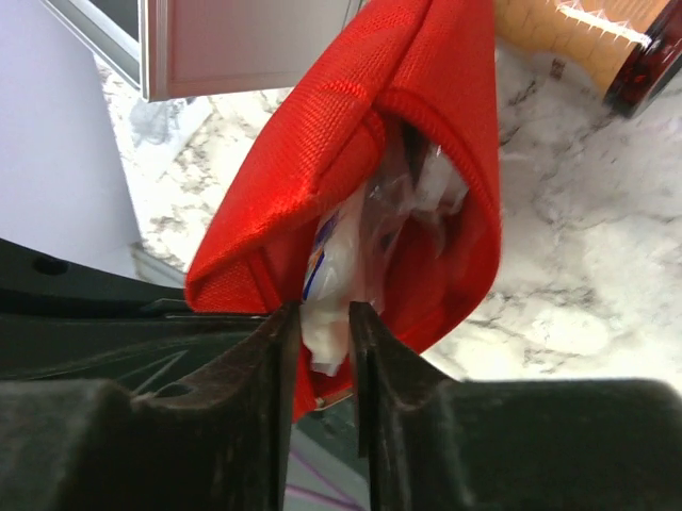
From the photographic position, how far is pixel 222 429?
5.5 cm

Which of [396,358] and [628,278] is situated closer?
[396,358]

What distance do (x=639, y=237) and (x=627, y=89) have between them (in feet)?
0.240

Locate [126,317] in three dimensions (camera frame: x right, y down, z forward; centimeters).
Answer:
(-7.1, 2.0, 13.7)

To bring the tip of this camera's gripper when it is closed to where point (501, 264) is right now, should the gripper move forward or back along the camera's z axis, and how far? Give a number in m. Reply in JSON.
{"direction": "forward", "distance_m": 0.071}

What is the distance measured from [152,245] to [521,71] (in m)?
0.501

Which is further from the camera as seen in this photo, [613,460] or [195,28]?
[195,28]

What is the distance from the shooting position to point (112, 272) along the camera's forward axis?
0.594m

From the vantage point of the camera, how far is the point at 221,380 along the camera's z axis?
0.080m

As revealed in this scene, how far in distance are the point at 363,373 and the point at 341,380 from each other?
83 millimetres

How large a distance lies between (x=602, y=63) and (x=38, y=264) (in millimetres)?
188

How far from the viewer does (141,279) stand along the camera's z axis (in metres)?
0.635

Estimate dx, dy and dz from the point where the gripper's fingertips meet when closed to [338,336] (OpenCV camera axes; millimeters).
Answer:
(5, 11, 5)

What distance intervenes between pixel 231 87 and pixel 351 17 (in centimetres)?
8.0

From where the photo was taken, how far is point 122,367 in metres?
0.133

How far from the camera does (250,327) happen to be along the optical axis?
5.76 inches

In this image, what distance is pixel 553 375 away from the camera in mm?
222

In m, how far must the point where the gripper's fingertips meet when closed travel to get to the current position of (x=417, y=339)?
0.038

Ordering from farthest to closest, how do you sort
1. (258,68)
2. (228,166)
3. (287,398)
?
(228,166)
(258,68)
(287,398)

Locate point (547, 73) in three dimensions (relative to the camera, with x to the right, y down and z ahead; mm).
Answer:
(72, -64, 146)

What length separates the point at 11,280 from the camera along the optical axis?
0.409 feet

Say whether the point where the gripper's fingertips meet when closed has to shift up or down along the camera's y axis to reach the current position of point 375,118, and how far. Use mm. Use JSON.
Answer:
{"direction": "up", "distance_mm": 49}

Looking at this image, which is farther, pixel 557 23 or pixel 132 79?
pixel 132 79

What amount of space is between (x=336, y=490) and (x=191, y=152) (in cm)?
36.7

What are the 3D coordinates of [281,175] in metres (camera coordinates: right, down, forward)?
(-0.014, -0.019, 0.096)

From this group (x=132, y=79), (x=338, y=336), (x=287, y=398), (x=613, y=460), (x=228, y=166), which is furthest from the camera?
(x=228, y=166)

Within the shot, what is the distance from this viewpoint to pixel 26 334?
11.9 cm
